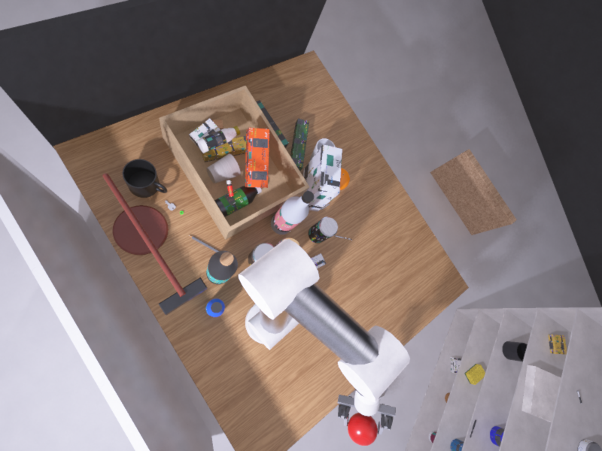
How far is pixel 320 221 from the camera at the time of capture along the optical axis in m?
1.081

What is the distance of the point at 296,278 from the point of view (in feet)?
1.916

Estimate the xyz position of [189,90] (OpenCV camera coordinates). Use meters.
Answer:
(-0.408, -0.494, 1.236)

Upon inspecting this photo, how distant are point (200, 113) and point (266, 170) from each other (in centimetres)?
29.3

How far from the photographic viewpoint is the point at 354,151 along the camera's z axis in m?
1.327

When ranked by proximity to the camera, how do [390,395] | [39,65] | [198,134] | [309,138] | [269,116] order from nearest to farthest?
[39,65] → [198,134] → [269,116] → [309,138] → [390,395]

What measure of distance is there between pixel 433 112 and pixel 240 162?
1765 mm

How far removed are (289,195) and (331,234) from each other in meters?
0.181

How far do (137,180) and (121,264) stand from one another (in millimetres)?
694

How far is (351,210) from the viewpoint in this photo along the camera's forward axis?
126.0cm

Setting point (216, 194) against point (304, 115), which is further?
point (304, 115)

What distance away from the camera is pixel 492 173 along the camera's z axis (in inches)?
94.84

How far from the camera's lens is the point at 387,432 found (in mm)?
1752

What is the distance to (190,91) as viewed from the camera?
4.078 feet

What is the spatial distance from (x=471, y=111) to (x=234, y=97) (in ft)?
6.756

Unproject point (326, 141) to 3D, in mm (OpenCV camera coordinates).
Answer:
(92, -296, 1193)

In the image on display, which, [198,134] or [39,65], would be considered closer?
[39,65]

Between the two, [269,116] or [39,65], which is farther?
[269,116]

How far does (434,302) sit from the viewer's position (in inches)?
49.98

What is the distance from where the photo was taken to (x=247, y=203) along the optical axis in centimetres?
110.1

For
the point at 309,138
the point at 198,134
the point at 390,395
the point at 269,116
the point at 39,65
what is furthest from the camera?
the point at 390,395

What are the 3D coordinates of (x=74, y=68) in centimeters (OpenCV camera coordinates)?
(-58.4, -40.4, 87.1)

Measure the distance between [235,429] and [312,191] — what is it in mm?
742
